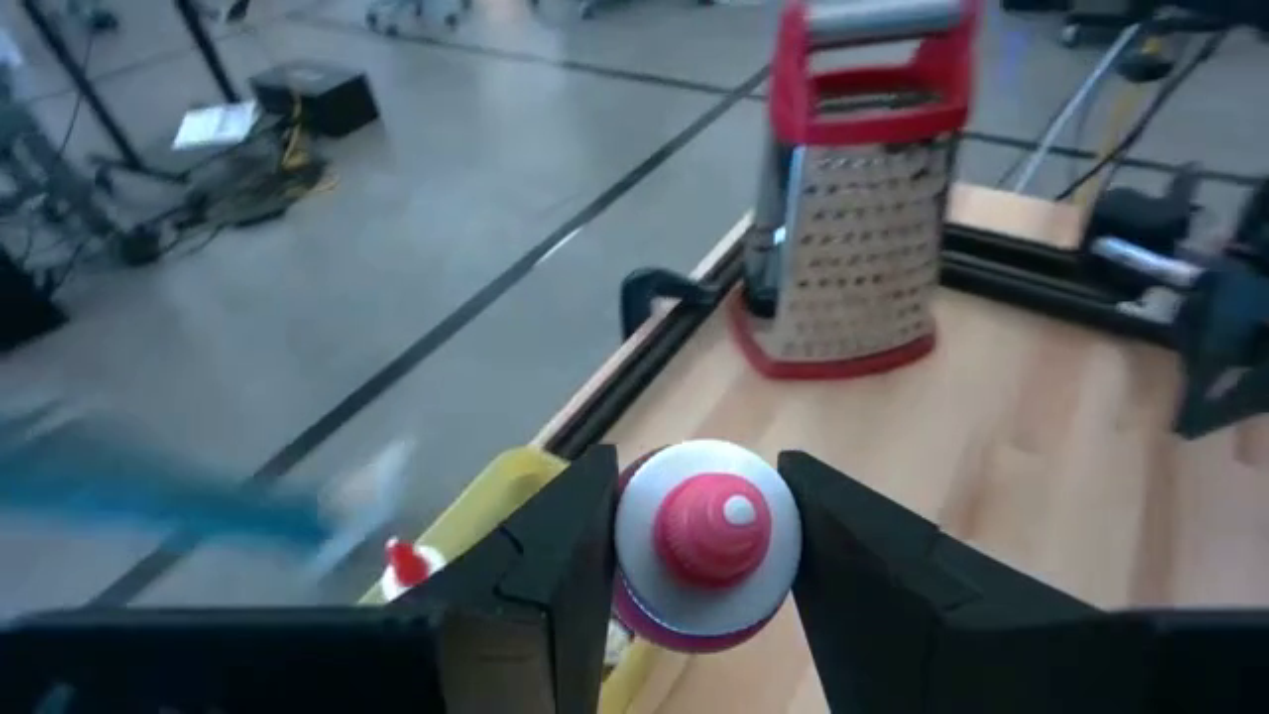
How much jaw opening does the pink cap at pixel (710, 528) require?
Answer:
0.015m
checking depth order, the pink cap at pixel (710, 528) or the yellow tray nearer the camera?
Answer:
the pink cap
